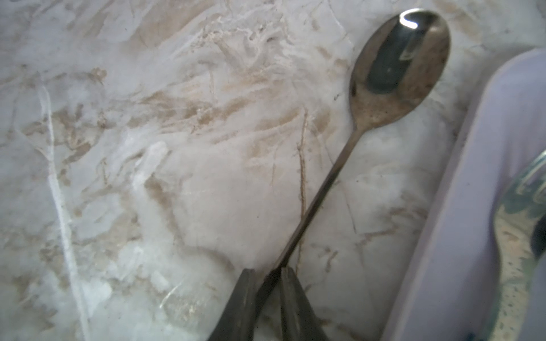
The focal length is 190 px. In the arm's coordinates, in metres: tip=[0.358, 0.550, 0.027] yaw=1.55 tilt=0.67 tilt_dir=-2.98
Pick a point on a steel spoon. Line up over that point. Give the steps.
Steel spoon: pixel (402, 58)
Going straight down, the gripper lands at: (270, 277)
Offset right in the picture ≈ 0.069 m
Offset up in the picture ≈ 0.103 m
Picture right, in the arm's axes = (cos(yaw), sin(yaw)) = (cos(1.55), sin(1.55)) = (0.021, 1.000)
Picture up, in the arm's axes = (-sin(yaw), cos(yaw)) = (-1.000, 0.021)
Move = offset right × picture right + offset up × picture up = 0.069 × (0.021, 1.000) + 0.103 × (-1.000, 0.021) = (-0.102, 0.071) m
Goal = tip + move = (0.358, 0.550) + (-0.102, 0.071) = (0.256, 0.621) m
Length of the move = √((-0.102)² + 0.071²) = 0.124 m
Already lined up (within 0.02 m)? 0.124 ≥ 0.02, so no
